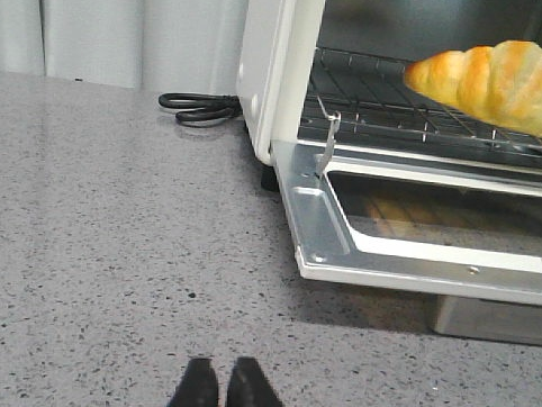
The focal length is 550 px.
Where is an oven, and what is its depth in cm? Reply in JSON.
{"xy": [490, 187], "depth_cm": 36.8}
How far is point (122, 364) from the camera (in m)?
0.223
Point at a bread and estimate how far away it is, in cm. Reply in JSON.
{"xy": [513, 86], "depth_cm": 33.8}
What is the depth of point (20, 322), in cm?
23.9
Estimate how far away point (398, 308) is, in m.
0.288
